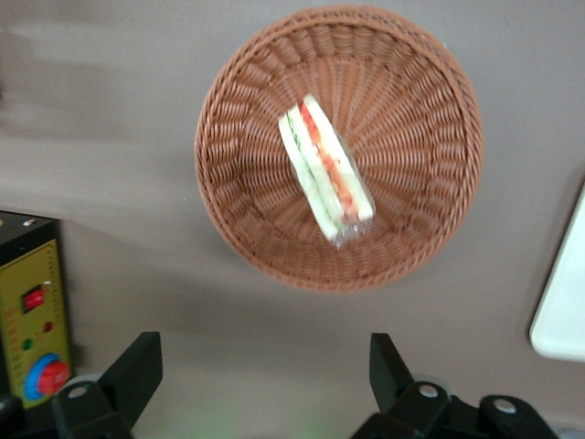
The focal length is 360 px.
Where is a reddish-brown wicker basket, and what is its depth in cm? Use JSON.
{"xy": [229, 220], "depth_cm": 40.2}
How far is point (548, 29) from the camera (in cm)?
36.0
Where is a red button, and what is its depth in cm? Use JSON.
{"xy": [47, 326], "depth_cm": 46.5}
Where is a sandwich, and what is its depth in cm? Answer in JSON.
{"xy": [326, 175], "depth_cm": 32.4}
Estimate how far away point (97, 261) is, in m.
0.484
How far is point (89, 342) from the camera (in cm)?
53.1
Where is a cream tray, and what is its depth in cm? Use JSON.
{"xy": [562, 312], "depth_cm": 46.1}
